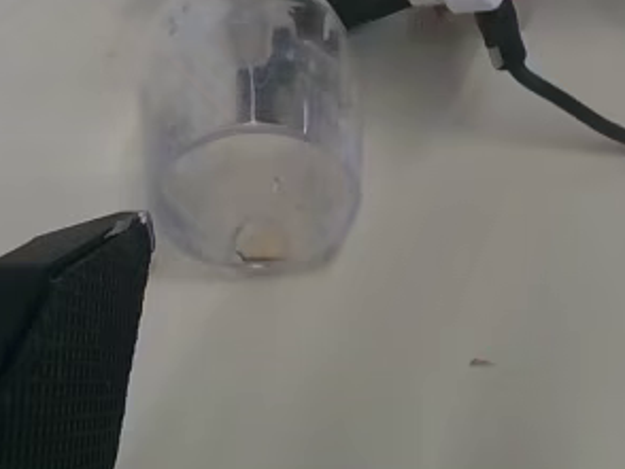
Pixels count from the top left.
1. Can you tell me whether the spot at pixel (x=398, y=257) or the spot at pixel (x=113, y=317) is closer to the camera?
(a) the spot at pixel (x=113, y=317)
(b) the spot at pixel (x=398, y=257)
a
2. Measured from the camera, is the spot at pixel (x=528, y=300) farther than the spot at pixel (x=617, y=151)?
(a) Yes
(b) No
b
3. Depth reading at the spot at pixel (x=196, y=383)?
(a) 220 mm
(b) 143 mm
a
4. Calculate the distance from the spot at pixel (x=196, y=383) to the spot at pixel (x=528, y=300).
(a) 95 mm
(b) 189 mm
a
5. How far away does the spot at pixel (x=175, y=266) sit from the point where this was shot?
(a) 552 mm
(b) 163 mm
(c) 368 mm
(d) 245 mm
d
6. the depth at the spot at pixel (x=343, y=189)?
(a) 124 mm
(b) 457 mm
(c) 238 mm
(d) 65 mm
c
